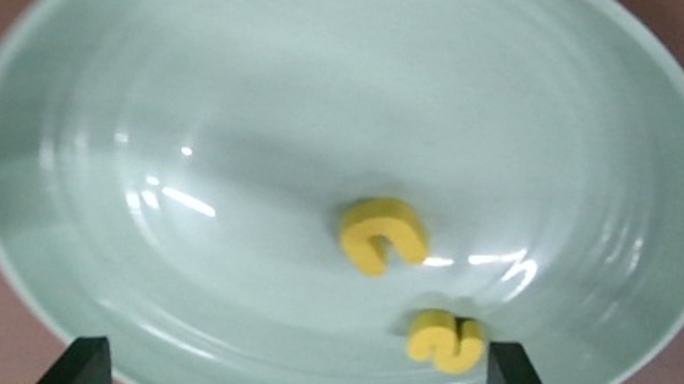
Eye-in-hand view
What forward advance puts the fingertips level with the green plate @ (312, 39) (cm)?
1.4 cm
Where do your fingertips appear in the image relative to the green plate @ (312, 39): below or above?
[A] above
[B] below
[B]
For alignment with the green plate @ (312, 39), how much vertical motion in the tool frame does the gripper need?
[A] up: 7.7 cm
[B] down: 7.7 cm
[A]
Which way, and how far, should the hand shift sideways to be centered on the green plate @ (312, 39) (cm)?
right: 0.2 cm
